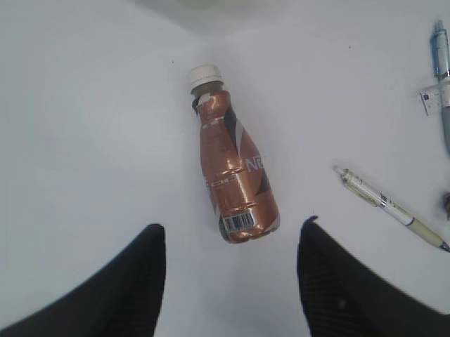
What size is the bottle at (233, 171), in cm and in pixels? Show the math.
Actual size: about 16.2 cm
Endpoints: (202, 66), (254, 238)
Apparent size = sqrt((254 - 202)^2 + (238 - 66)^2) = 180 px
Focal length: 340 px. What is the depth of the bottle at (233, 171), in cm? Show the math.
Distance from the camera = focal length * actual size / apparent size = 340 * 16.2 / 180 = 30.6 cm
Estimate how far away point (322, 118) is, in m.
0.363
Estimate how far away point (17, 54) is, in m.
0.346
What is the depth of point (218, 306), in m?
0.346
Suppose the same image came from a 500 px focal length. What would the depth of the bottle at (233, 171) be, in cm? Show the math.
Distance from the camera = focal length * actual size / apparent size = 500 * 16.2 / 180 = 45.0 cm
